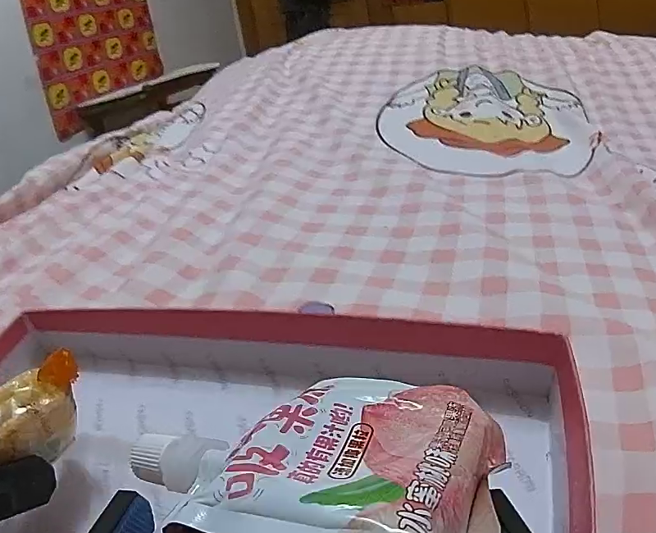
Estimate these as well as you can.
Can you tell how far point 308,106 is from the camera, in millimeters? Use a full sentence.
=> The distance between the lens and point 308,106 is 657 mm.
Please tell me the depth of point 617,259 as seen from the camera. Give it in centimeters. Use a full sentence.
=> Looking through the camera, point 617,259 is about 29.8 cm away.
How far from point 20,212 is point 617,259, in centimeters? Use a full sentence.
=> Measured point to point, point 617,259 and point 20,212 are 66.9 cm apart.
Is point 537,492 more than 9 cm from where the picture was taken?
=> Yes.
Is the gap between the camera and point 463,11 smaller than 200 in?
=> Yes.
